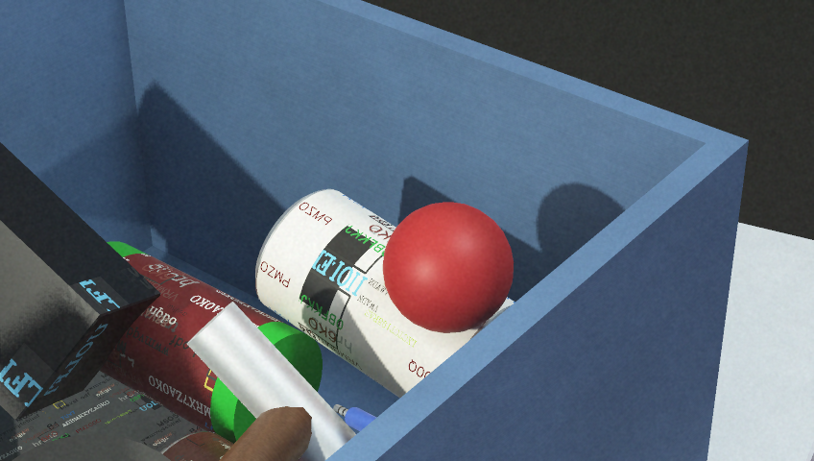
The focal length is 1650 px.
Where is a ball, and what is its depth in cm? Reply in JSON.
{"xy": [447, 267], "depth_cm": 68.9}
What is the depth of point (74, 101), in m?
0.94
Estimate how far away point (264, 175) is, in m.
0.94
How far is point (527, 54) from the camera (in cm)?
271.9
